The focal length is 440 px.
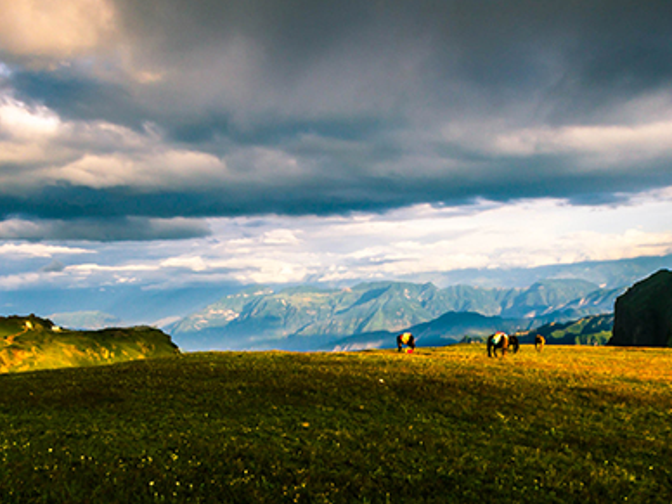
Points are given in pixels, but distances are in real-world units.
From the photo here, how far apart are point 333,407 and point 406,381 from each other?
28.8 ft

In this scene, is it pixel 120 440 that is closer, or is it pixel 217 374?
pixel 120 440

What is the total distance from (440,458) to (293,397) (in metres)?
12.5

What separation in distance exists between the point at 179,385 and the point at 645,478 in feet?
91.5

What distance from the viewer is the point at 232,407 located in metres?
26.4

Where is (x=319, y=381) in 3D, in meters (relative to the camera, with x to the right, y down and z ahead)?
(-1.27, 9.83, 33.36)

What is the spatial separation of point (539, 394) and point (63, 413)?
29289 mm

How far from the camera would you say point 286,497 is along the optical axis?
14507 mm

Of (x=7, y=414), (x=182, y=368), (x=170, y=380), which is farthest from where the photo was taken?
(x=182, y=368)

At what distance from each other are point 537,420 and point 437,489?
11392 mm

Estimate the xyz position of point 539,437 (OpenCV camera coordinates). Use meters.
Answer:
(9.71, 8.96, 21.78)

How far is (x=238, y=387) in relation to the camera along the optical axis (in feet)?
106

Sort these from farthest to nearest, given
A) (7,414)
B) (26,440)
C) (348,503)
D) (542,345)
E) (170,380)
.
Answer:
(542,345) > (170,380) > (7,414) > (26,440) > (348,503)

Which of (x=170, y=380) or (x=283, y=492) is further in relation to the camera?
(x=170, y=380)

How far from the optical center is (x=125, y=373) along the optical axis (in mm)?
39504

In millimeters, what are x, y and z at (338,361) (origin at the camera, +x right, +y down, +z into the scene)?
(214, 12089, 48649)

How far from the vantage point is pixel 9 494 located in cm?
1289

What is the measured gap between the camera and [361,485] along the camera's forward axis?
15.5 meters

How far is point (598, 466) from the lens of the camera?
18150 mm

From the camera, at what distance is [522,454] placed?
753 inches

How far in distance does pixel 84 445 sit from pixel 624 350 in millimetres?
67888

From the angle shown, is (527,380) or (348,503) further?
(527,380)

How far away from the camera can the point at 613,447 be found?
20591mm
